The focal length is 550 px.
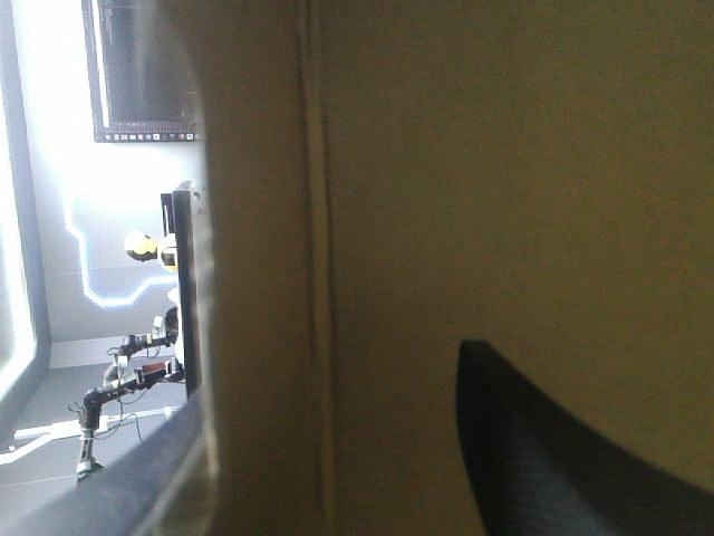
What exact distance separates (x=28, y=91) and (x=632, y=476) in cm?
612.1

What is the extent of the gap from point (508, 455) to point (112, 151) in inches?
232.29

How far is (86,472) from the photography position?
1.835m

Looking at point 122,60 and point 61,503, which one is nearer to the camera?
point 61,503

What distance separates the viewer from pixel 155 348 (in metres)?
2.365

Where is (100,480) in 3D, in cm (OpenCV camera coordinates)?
(-3.2, 3.1, 7.1)

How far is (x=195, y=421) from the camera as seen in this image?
0.087m

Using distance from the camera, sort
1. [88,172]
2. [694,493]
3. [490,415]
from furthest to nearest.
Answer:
[88,172]
[490,415]
[694,493]

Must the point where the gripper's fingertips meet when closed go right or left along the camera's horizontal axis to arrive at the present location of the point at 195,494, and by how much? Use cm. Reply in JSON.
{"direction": "left", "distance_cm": 2.3}

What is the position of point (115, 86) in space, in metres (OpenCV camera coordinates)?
(-2.333, -1.516, 5.477)

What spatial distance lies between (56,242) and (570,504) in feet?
19.881

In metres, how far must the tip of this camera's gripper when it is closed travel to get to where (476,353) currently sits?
0.027

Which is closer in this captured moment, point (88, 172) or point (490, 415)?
point (490, 415)

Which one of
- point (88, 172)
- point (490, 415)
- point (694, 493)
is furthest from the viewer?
point (88, 172)

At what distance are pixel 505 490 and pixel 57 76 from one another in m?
6.075

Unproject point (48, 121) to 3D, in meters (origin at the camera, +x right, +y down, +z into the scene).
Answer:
(-2.857, -1.123, 5.240)

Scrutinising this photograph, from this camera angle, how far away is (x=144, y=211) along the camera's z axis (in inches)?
214.71

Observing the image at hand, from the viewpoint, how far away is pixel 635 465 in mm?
73

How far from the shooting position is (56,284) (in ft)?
17.888

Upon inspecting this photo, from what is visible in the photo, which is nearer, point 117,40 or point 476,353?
point 476,353

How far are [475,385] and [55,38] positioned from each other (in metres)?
6.131

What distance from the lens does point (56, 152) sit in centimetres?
528.3

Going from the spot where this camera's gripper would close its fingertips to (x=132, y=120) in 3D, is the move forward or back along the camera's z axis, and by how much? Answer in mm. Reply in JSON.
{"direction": "forward", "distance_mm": 5471}

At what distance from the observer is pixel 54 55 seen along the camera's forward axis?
205.67 inches

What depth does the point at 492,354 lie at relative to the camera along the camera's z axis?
0.109m

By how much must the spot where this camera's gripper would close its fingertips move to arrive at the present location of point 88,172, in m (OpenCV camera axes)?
(-2.531, -0.684, 5.212)

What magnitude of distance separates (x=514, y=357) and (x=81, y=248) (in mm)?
5885
